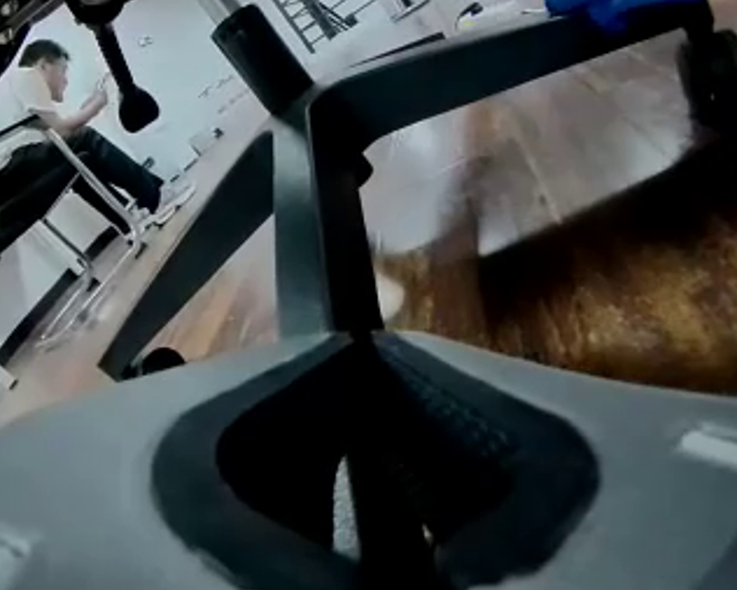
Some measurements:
**Find the real distance, not the image one, between the spot at pixel (x=52, y=327) and the spot at pixel (x=460, y=150).
[1] 2941 millimetres
[2] 8539 millimetres
[3] 1726 millimetres
[4] 5011 millimetres**
3

**Camera-to-spot at pixel (x=297, y=164) range?
[1] 82 millimetres
[2] 37 millimetres
[3] 17 millimetres
[4] 179 millimetres**
4

**The spot at pixel (x=460, y=150): less than 170 millimetres from camera?
[1] No
[2] Yes**
1

**Camera distance of the spot at pixel (x=591, y=288)?
[1] 205 millimetres
[2] 399 millimetres
[3] 54 millimetres
[4] 105 millimetres**
1

**checking depth order, the spot at pixel (x=52, y=327) or the spot at pixel (x=180, y=120) nearer the camera?
[1] the spot at pixel (x=52, y=327)
[2] the spot at pixel (x=180, y=120)**
1

**Assess if the spot at pixel (x=500, y=61) is at a larger distance from the camera than the spot at pixel (x=327, y=180).
[1] No
[2] Yes**
2

